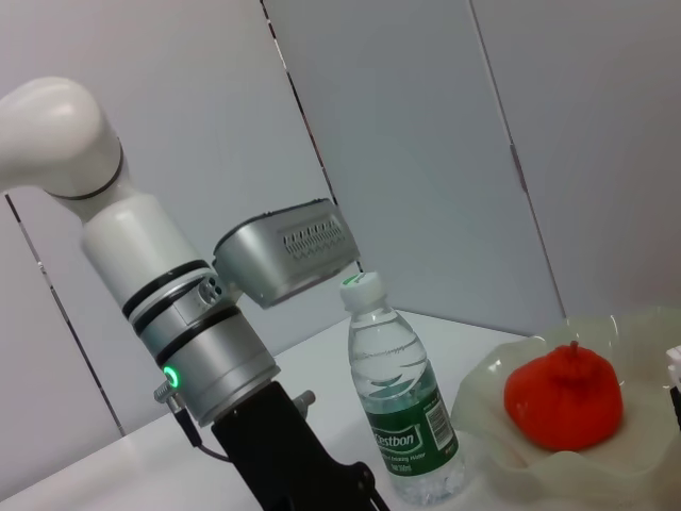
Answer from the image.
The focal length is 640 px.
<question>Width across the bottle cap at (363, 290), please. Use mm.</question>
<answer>around 31 millimetres</answer>
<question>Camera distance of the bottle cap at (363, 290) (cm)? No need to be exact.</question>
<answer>around 46 centimetres</answer>
